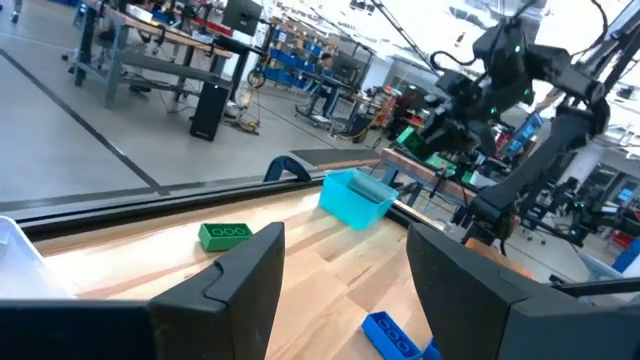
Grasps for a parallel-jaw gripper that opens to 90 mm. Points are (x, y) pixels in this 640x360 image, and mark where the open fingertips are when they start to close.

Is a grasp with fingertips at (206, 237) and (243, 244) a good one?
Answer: No

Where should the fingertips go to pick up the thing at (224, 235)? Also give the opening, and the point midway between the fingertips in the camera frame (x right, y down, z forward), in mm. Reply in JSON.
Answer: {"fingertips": [[192, 237], [249, 237]], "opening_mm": 78, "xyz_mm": [-130, 71, 421]}

